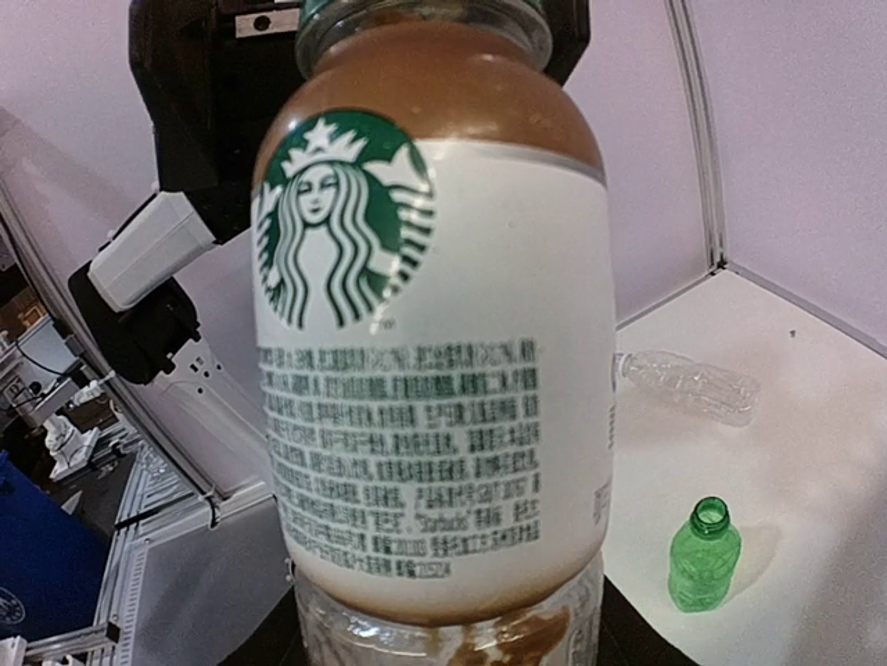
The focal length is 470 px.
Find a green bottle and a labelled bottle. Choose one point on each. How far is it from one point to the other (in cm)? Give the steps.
Green bottle: at (707, 547), depth ~ 29.2 cm
Labelled bottle: at (435, 319), depth ~ 4.5 cm
Offset across the image ~ 25.6 cm
Depth offset = 29.2 - 4.5 = 24.7 cm
Straight-line distance = sqrt(offset across the image**2 + depth offset**2) = sqrt(25.6**2 + 24.7**2) = 35.6 cm
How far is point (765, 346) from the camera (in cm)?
58.0
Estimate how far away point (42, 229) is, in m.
0.466
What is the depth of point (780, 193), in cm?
59.2
